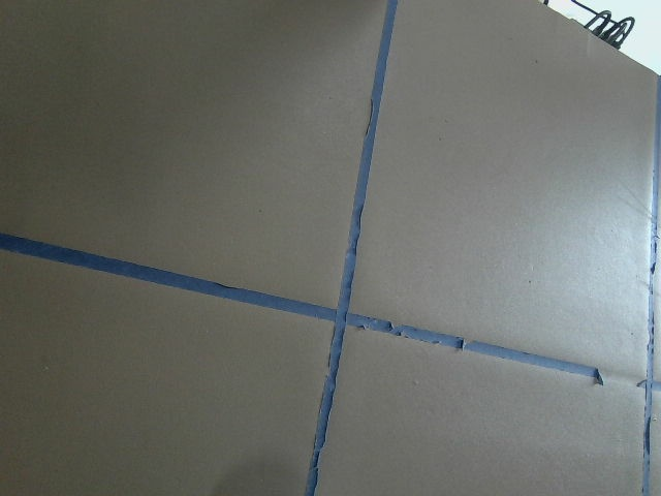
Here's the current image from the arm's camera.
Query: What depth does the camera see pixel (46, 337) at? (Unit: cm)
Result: 30 cm, roughly.
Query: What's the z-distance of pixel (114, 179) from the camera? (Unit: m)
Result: 0.33 m from the camera.
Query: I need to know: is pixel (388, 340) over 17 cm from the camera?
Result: Yes
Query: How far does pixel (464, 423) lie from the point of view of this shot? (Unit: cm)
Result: Roughly 43 cm from the viewpoint.
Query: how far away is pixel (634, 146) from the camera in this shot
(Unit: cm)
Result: 58 cm from the camera.
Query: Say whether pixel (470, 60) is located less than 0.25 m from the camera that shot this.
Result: No
